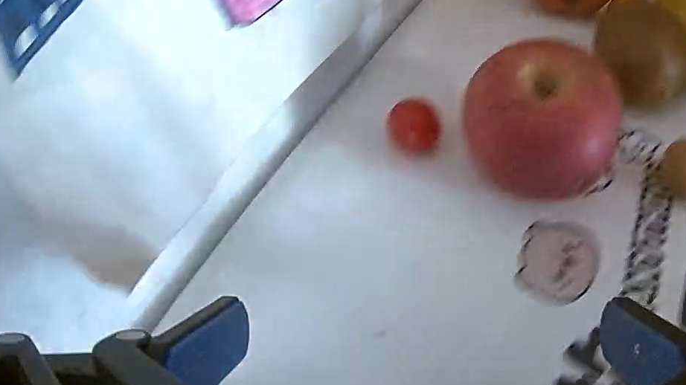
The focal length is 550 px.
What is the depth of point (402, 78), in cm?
29.9
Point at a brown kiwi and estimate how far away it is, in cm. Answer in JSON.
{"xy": [642, 43], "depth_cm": 25.7}
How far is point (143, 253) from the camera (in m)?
0.161
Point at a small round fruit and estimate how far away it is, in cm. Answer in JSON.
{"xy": [414, 127], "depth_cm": 24.9}
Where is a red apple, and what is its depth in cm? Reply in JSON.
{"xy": [542, 104], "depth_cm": 20.8}
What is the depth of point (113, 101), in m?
0.150
